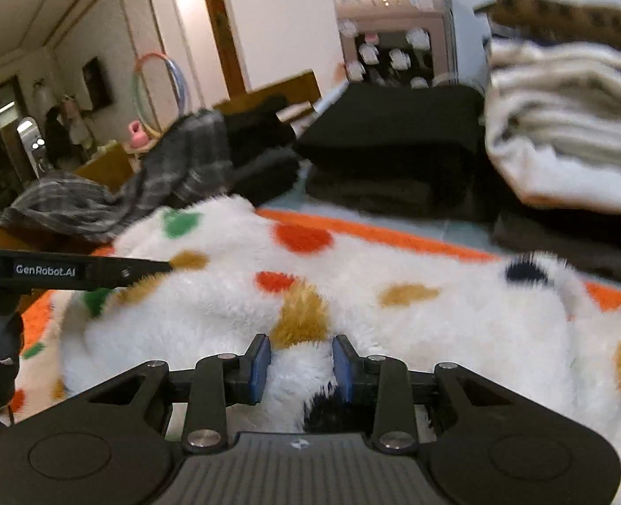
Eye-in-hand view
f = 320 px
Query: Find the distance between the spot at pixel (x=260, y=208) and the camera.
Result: 47 centimetres
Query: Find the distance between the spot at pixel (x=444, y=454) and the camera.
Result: 5 centimetres
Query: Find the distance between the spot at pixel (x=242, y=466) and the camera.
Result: 5 centimetres
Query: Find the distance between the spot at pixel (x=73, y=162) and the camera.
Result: 354 centimetres
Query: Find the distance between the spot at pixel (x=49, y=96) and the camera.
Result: 318 centimetres
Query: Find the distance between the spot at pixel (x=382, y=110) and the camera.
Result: 37 centimetres
